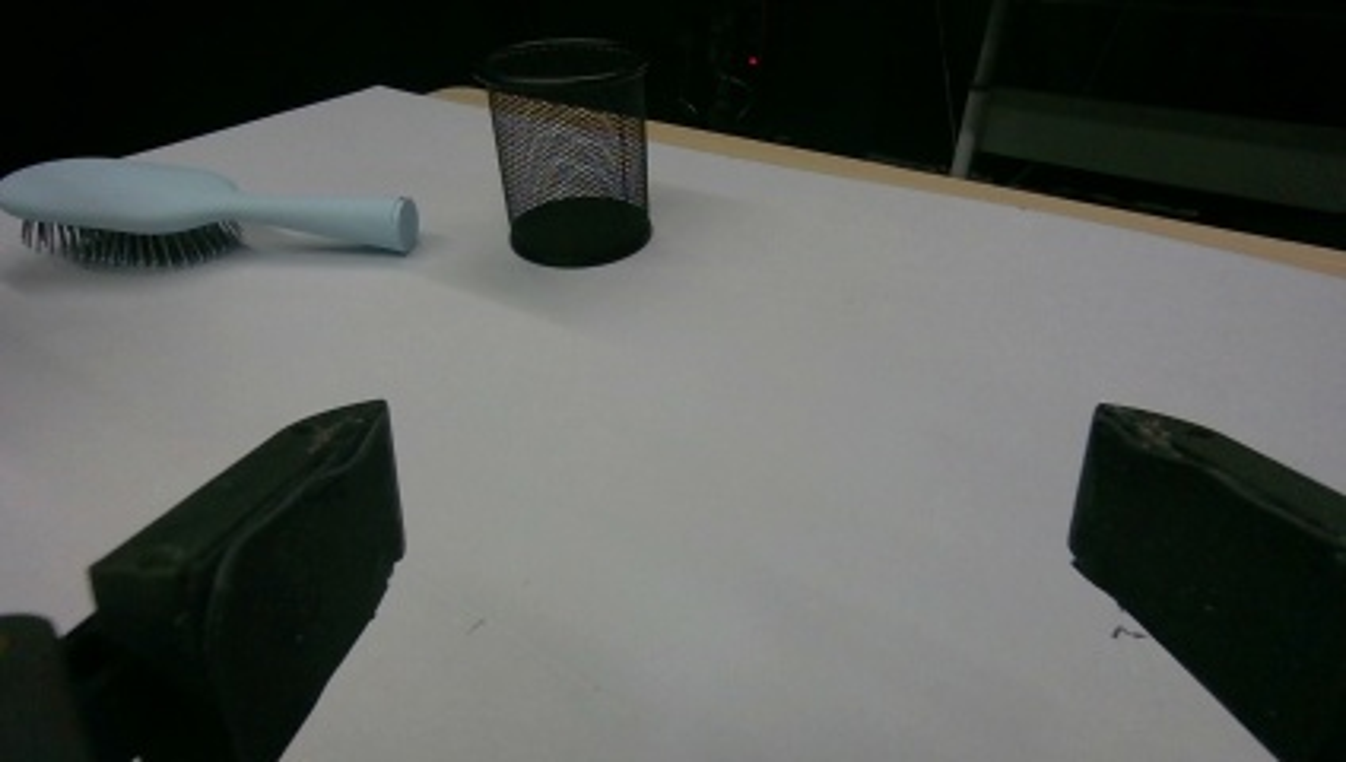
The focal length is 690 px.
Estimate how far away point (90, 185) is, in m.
0.374
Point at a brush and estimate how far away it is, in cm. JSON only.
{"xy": [157, 204], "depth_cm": 36.3}
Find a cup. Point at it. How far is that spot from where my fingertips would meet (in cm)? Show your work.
Where the fingertips would meet: pixel (726, 420), depth ≈ 11.2 cm
Cup: pixel (569, 150), depth ≈ 33.9 cm
Forward = object depth - fingertip depth = 33.9 - 11.2 = 22.7 cm
Right of the fingertips ≈ -5.9 cm
Down from the fingertips ≈ -11.9 cm
Total distance = √(forward² + right² + down²) = √(22.7² + (-5.9)² + (-11.9)²) = 26.3 cm
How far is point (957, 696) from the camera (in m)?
0.184
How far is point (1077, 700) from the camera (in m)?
0.182
